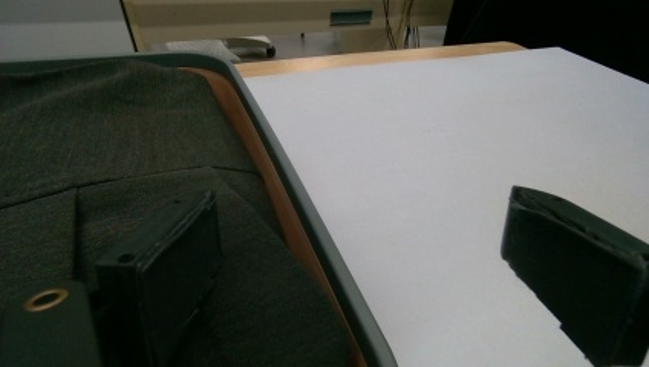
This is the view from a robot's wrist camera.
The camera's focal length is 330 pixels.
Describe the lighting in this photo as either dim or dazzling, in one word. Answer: Dim
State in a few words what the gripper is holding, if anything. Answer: Nothing; its jaws are open
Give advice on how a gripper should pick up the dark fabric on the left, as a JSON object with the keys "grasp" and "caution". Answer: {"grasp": "pinch a fold or loose edge of the fabric", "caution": "avoid catching the rim beside it"}
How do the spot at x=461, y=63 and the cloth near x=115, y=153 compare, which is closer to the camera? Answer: The cloth near x=115, y=153, it seems.
